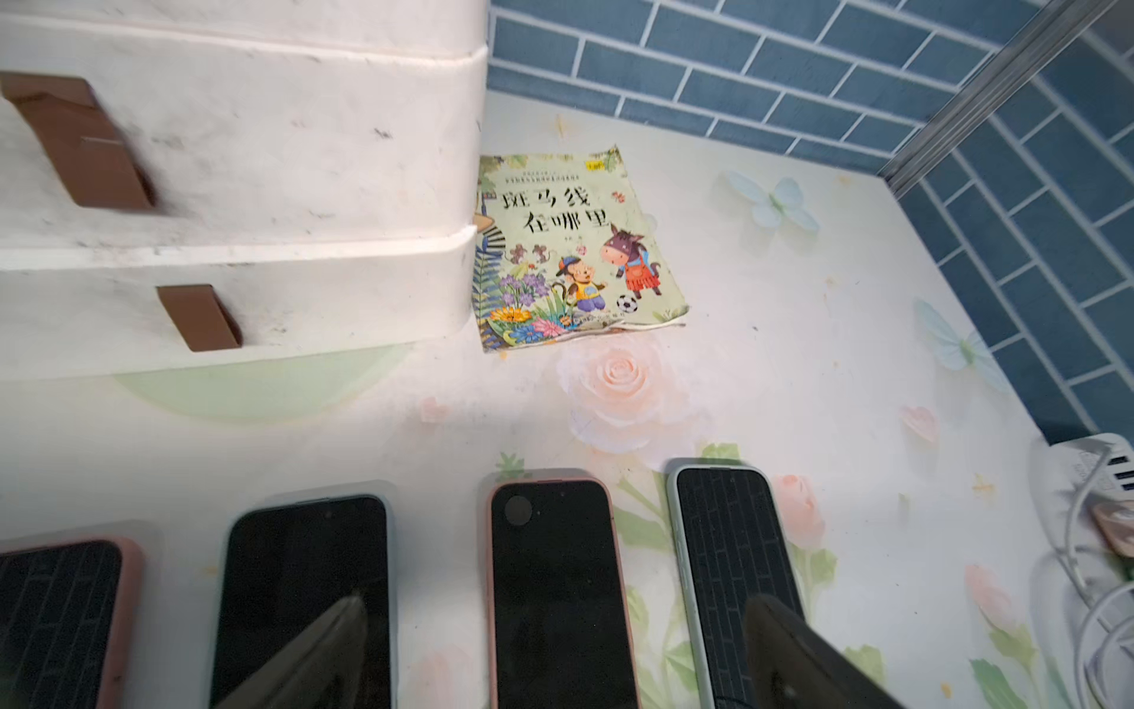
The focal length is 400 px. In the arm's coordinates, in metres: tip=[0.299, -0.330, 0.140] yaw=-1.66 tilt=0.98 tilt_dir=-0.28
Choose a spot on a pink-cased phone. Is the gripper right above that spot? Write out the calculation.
Pink-cased phone: at (576, 478)
Going straight down, the gripper lands at: (487, 606)
Error right in the image ≈ 0.048 m
Error up in the image ≈ 0.062 m
Image right, in the arm's axes = (cos(yaw), sin(yaw)) = (cos(-1.66), sin(-1.66)) = (-0.089, -0.996)
Image up, in the arm's axes = (-sin(yaw), cos(yaw)) = (0.996, -0.089)
Move = error right × image right + error up × image up = 0.048 × (-0.089, -0.996) + 0.062 × (0.996, -0.089) = (0.057, -0.053) m
Target = tip + move = (0.299, -0.330) + (0.057, -0.053) = (0.356, -0.383) m
Distance to move = √(0.057² + (-0.053)²) = 0.078 m
Lined up (within 0.02 m)? 0.078 ≥ 0.02, so no
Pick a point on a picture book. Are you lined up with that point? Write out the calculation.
Picture book: at (573, 274)
Going straight down, the gripper lands at: (487, 606)
Error right in the image ≈ 0.051 m
Error up in the image ≈ 0.216 m
Image right, in the arm's axes = (cos(yaw), sin(yaw)) = (cos(-1.66), sin(-1.66)) = (-0.089, -0.996)
Image up, in the arm's axes = (-sin(yaw), cos(yaw)) = (0.996, -0.089)
Move = error right × image right + error up × image up = 0.051 × (-0.089, -0.996) + 0.216 × (0.996, -0.089) = (0.211, -0.070) m
Target = tip + move = (0.299, -0.330) + (0.211, -0.070) = (0.510, -0.400) m
Distance to move = √(0.211² + (-0.070)²) = 0.222 m
Lined up (within 0.02 m)? 0.222 ≥ 0.02, so no
